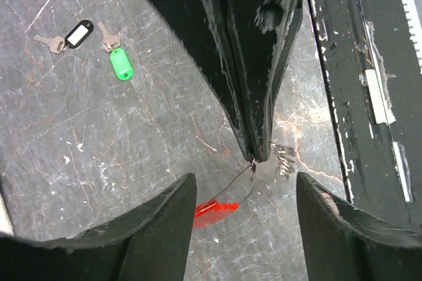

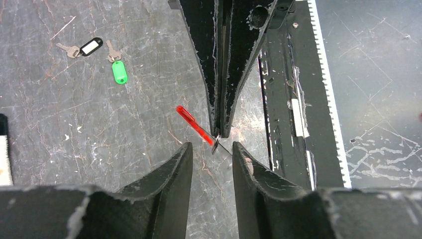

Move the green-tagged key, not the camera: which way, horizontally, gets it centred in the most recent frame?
right
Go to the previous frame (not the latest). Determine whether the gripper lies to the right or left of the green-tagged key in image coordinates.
right
